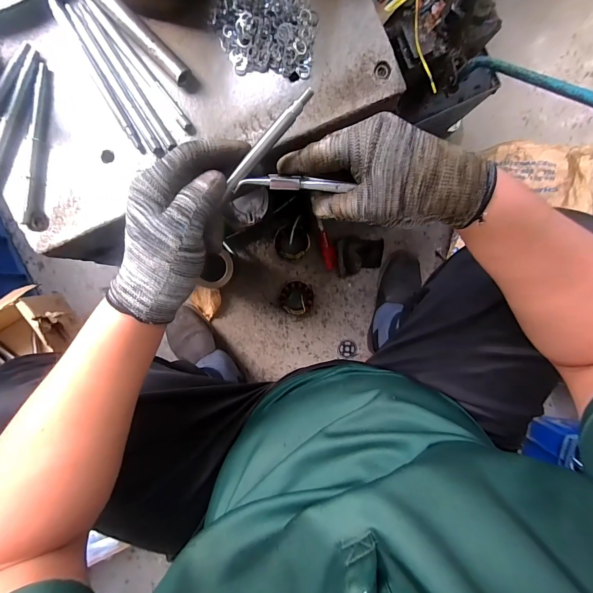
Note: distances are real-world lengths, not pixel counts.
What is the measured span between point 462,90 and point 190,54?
48.9 centimetres

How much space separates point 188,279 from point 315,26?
0.326 meters

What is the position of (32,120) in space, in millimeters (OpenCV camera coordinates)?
(-274, -183, 334)

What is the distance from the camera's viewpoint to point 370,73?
37.2 cm

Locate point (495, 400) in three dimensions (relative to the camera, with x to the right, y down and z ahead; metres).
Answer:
(0.255, 0.133, 0.412)

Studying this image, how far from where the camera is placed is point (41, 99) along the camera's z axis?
334 millimetres

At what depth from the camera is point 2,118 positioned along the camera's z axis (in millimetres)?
327

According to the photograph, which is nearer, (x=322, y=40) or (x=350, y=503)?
(x=350, y=503)

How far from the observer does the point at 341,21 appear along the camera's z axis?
0.367 meters

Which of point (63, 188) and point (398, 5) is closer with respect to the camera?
point (63, 188)

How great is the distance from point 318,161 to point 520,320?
261 millimetres

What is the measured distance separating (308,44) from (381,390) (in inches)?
15.46

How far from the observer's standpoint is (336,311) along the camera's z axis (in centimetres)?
82.9

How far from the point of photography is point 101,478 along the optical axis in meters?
0.292

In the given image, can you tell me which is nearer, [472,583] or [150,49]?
[472,583]

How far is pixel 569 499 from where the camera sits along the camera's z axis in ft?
0.701

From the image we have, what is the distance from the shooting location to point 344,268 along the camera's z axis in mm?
800

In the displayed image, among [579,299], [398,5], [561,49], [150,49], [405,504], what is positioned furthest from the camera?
[561,49]

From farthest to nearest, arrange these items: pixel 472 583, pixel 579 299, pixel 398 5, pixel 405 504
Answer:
pixel 398 5, pixel 579 299, pixel 405 504, pixel 472 583

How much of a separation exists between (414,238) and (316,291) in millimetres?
284

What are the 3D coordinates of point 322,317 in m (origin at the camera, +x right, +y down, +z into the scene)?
(0.068, 0.055, 0.829)

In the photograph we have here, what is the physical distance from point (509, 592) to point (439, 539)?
0.040 m

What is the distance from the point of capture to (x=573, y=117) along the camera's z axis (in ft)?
2.885
